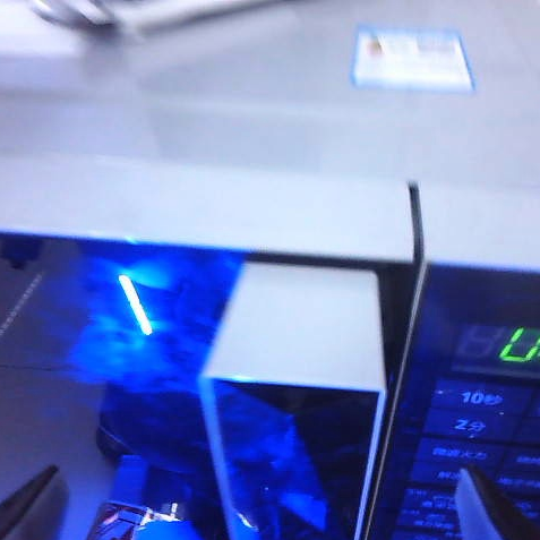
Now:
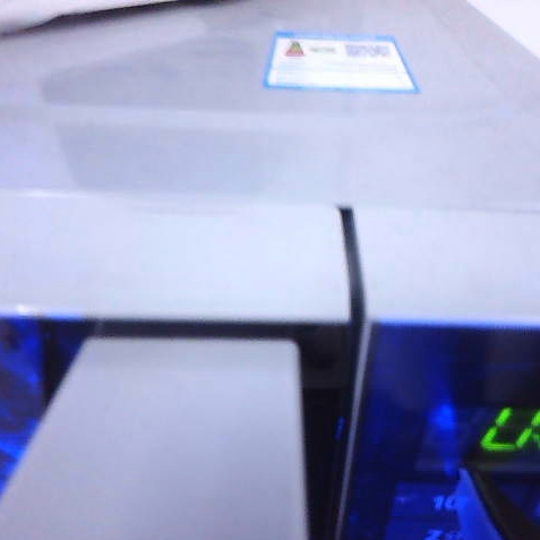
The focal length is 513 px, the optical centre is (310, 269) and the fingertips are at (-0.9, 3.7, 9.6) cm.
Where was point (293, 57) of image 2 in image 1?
[374, 53]
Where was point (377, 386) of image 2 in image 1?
[428, 307]
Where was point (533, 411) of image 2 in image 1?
[539, 333]
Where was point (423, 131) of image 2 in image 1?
[474, 123]
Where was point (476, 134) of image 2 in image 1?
[516, 126]
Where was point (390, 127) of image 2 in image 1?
[448, 119]
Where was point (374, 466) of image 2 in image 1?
[422, 366]
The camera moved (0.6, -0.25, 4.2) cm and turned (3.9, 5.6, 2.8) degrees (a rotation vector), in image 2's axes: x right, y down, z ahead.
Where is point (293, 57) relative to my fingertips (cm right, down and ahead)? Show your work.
Match in image 1: (374, 53)
Lens distortion: small
Corrected for the turn = (374, 53) rotated by (-3.9, -5.6, -2.8) degrees = (313, 93)
Shift in y = 93 - 57 = 36 px
Pixels from centre = 93 - 269 = -176 px
Depth = (focal length · move down - pixels from centre · move ahead) / shift = (513 · (-0.25) - (-176) · 4.2) / 36 = (-128.25 - (-739.2)) / 36 = 610.95 / 36 = 17.0 cm
Right of the camera = (x - centre x) · depth / focal length = (293 - 310) · 17.0 / 513 = -0.6 cm
Down from the camera = (y - centre y) · depth / focal length = (57 - 269) · 17.0 / 513 = -7.0 cm
Offset = (right, down, depth) - fingertips = (-0.6, -7.0, 17.0) - (-0.9, 3.7, 9.6) = (0.3, -10.7, 7.4) cm
If I closed now, would that point be between the fingertips? no
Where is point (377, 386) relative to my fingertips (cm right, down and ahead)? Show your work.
Match in image 1: (428, 307)
Lens distortion: small
Corrected for the turn = (428, 307) rotated by (-3.9, -5.6, -2.8) degrees = (379, 337)
Shift in y = 337 - 386 = -49 px
Pixels from centre = 337 - 269 = 68 px
Depth = (focal length · move down - pixels from centre · move ahead) / shift = (513 · (-0.25) - 68 · 4.2) / (-49) = (-128.25 - 285.6) / (-49) = -413.85 / (-49) = 8.4 cm
Right of the camera = (x - centre x) · depth / focal length = (377 - 310) · 8.4 / 513 = 1.1 cm
Down from the camera = (y - centre y) · depth / focal length = (386 - 269) · 8.4 / 513 = 1.9 cm
Offset = (right, down, depth) - fingertips = (1.1, 1.9, 8.4) - (-0.9, 3.7, 9.6) = (2.0, -1.8, -1.2) cm
If I closed now, would that point be between the fingertips? no
